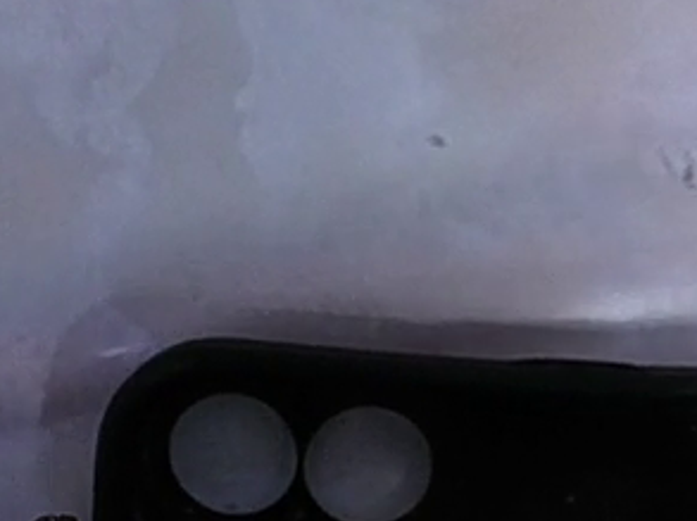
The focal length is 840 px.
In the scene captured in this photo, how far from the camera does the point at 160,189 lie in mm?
108

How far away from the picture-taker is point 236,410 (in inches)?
4.21

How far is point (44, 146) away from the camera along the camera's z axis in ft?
0.350

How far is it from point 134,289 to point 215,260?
1.1 centimetres

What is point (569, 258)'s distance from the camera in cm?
11.2

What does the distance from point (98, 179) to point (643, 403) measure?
0.078 m

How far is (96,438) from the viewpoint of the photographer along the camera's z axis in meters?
0.107

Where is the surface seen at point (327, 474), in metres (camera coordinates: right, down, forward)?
(-0.003, 0.028, 0.108)

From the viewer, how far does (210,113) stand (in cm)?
10.8

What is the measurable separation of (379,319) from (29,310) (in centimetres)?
4.6

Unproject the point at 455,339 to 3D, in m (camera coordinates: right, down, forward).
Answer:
(0.014, 0.010, 0.111)

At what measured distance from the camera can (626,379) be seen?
10.9 cm

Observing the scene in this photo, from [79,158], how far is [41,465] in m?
0.041

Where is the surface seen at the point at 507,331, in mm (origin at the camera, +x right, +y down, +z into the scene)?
(21, 10, 111)

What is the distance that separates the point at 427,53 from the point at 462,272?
30mm

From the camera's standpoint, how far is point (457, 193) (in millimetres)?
111

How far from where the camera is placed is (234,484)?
0.107 m

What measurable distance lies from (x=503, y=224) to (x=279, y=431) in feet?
0.132
